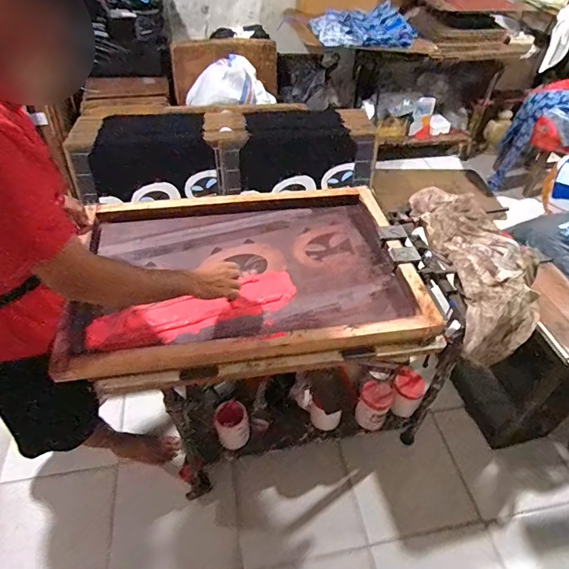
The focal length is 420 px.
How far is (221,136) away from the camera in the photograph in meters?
2.082

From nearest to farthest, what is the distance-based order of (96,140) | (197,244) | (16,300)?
(16,300) → (197,244) → (96,140)

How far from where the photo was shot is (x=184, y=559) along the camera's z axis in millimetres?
1356

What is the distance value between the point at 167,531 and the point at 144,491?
16.1 cm

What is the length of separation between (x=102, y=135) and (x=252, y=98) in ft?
2.796

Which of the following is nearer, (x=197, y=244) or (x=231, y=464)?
(x=197, y=244)

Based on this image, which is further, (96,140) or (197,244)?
(96,140)

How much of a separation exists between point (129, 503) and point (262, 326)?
944 millimetres

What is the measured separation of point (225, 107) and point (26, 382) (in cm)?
181.7

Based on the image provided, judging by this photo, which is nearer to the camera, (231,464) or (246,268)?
(246,268)

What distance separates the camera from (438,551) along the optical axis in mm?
1355

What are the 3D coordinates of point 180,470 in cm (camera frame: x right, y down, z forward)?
(-36.0, 64.6, 147.3)

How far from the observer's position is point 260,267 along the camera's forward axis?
1.181m

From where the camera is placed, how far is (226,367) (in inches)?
36.93

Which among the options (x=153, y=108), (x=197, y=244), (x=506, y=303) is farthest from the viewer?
(x=153, y=108)

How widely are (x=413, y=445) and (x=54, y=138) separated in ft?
7.964

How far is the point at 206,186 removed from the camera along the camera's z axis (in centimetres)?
217.5

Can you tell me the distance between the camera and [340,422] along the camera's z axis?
4.709 feet

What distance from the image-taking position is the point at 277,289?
110.5cm

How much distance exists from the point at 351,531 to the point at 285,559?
230 mm

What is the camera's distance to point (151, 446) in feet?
4.929

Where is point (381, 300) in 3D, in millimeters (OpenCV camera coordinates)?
(250, 41, 1095)

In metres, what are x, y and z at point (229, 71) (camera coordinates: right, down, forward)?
(-0.306, -1.192, 2.371)
